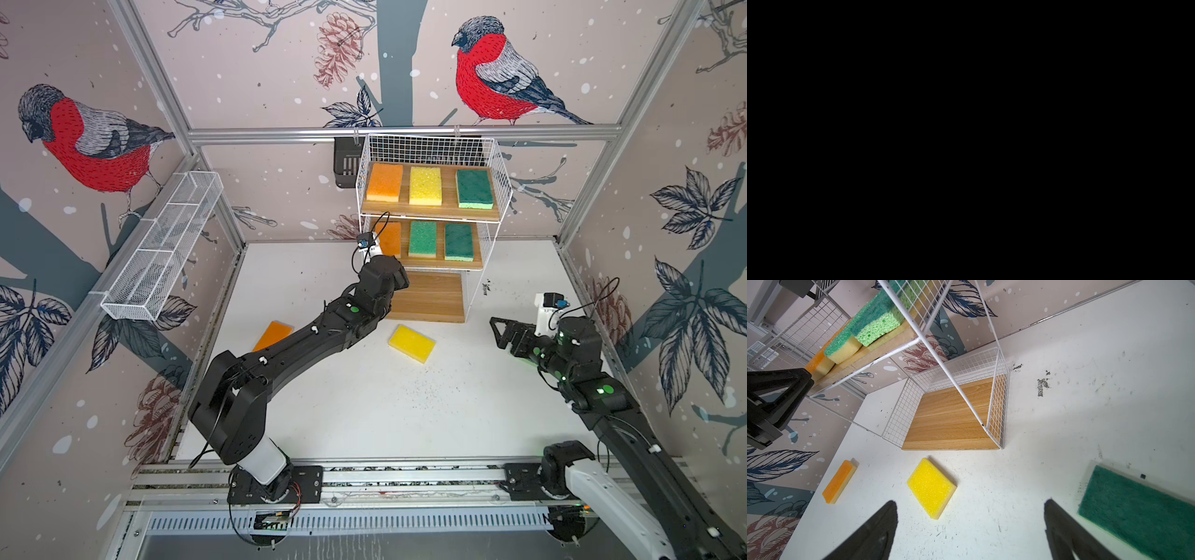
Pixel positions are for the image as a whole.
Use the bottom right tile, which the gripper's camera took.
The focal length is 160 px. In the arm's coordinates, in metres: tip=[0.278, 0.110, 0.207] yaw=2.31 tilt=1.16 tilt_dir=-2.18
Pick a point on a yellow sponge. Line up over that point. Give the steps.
Yellow sponge: pixel (931, 485)
Going straight down, the gripper lands at: (1028, 529)
Error right in the image ≈ -0.180 m
Error up in the image ≈ 0.076 m
Image right, in the arm's axes = (cos(yaw), sin(yaw)) = (cos(2.31), sin(2.31)) = (-0.674, 0.739)
Image up, in the arm's axes = (-sin(yaw), cos(yaw)) = (-0.739, -0.674)
Move = error right · image right + error up · image up = -0.180 · (-0.674, 0.739) + 0.076 · (-0.739, -0.674) = (0.065, -0.184) m
Goal = tip + move = (0.278, 0.110) + (0.065, -0.184) = (0.343, -0.074) m
Distance to move = √(0.065² + (-0.184)²) = 0.195 m
Lined up already (within 0.02 m)? 0.195 ≥ 0.02, so no
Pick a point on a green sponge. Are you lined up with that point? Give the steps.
Green sponge: pixel (1139, 512)
Going straight down, the gripper lands at: (1028, 529)
Error right in the image ≈ 0.131 m
Error up in the image ≈ 0.010 m
Image right, in the arm's axes = (cos(yaw), sin(yaw)) = (cos(2.31), sin(2.31)) = (-0.674, 0.739)
Image up, in the arm's axes = (-sin(yaw), cos(yaw)) = (-0.739, -0.674)
Move = error right · image right + error up · image up = 0.131 · (-0.674, 0.739) + 0.010 · (-0.739, -0.674) = (-0.096, 0.090) m
Goal = tip + move = (0.278, 0.110) + (-0.096, 0.090) = (0.182, 0.200) m
Distance to move = √((-0.096)² + 0.090²) = 0.132 m
Lined up (within 0.02 m)? 0.132 ≥ 0.02, so no
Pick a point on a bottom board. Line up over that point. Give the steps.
Bottom board: pixel (950, 415)
Going straight down, the gripper lands at: (1028, 529)
Error right in the image ≈ -0.146 m
Error up in the image ≈ 0.238 m
Image right, in the arm's axes = (cos(yaw), sin(yaw)) = (cos(2.31), sin(2.31)) = (-0.674, 0.739)
Image up, in the arm's axes = (-sin(yaw), cos(yaw)) = (-0.739, -0.674)
Move = error right · image right + error up · image up = -0.146 · (-0.674, 0.739) + 0.238 · (-0.739, -0.674) = (-0.077, -0.268) m
Goal = tip + move = (0.278, 0.110) + (-0.077, -0.268) = (0.201, -0.158) m
Distance to move = √((-0.077)² + (-0.268)²) = 0.279 m
Lined up already (within 0.02 m)? 0.279 ≥ 0.02, so no
